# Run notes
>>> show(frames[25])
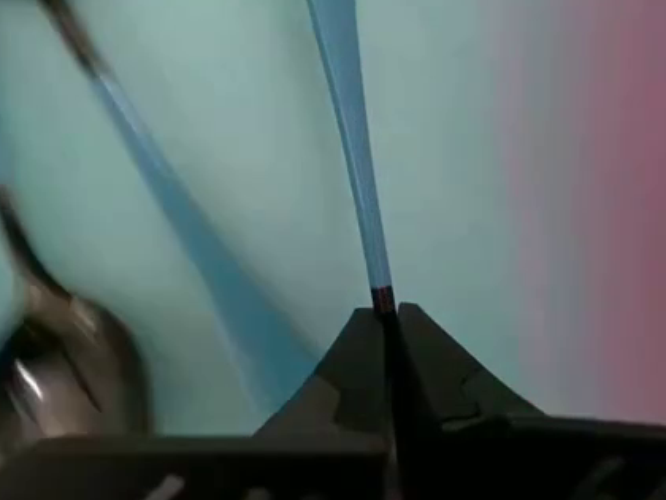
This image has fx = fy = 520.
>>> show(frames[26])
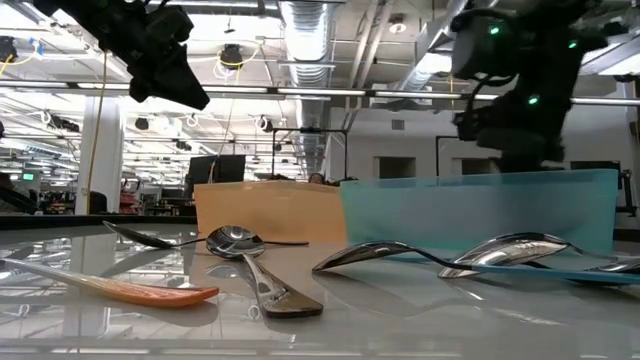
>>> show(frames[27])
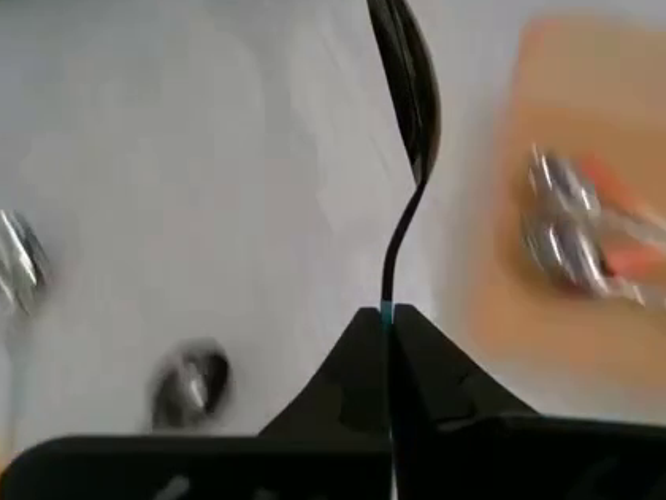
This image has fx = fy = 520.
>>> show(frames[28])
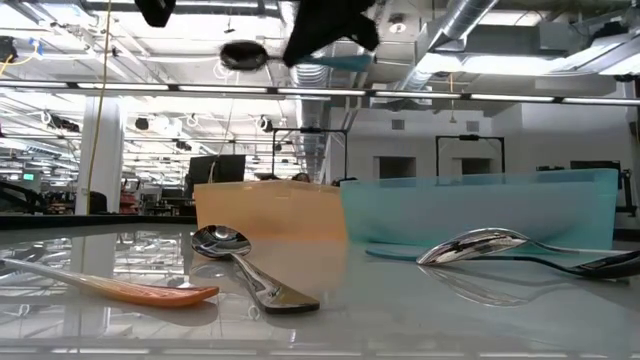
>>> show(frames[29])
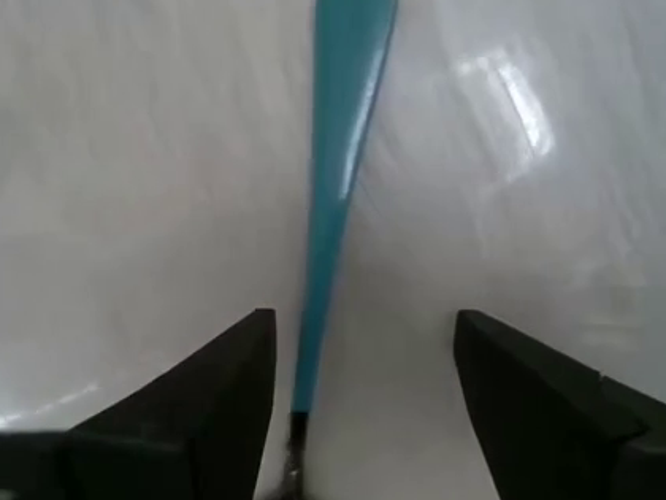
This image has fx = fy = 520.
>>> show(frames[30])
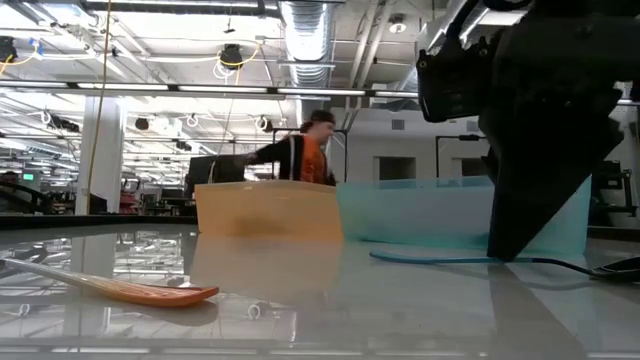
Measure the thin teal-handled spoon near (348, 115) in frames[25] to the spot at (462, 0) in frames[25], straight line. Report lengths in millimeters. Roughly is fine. About 43 mm
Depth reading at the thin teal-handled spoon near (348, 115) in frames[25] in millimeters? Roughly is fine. About 133 mm
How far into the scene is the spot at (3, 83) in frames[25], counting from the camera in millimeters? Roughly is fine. About 127 mm
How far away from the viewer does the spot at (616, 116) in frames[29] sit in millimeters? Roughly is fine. About 108 mm
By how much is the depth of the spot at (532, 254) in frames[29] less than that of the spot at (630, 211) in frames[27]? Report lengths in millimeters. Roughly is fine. 194 mm
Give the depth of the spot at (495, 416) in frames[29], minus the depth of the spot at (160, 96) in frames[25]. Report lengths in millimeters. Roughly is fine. -42 mm
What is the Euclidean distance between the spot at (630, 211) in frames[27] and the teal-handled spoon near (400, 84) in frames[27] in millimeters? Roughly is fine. About 254 mm
